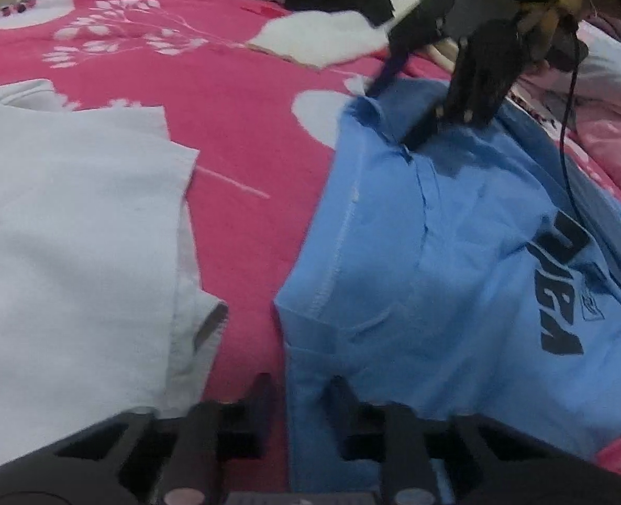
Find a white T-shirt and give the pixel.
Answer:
[9,249]

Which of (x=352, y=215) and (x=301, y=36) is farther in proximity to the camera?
(x=301, y=36)

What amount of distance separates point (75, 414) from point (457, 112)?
31.4 centimetres

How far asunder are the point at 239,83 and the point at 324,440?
255 mm

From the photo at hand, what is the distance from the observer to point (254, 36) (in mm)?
363

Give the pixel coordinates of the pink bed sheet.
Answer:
(244, 91)

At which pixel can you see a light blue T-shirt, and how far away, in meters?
[454,276], 0.216 meters

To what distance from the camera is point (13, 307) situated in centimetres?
11.0

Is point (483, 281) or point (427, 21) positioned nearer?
point (483, 281)

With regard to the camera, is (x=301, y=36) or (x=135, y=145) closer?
(x=135, y=145)

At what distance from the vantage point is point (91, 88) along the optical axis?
216mm

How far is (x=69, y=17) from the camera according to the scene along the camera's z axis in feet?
0.936

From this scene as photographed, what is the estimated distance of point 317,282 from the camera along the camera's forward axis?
0.184 m

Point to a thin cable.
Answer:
(578,216)

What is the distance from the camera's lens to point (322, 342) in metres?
0.164

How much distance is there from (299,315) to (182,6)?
39.9 centimetres

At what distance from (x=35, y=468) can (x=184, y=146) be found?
0.594 feet

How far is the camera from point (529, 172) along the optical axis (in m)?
0.322

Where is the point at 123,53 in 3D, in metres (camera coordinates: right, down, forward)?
(-0.149, -0.166, 0.260)

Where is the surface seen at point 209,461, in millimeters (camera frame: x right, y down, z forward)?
(-20, 40, 66)

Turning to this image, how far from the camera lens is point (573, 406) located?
189 millimetres
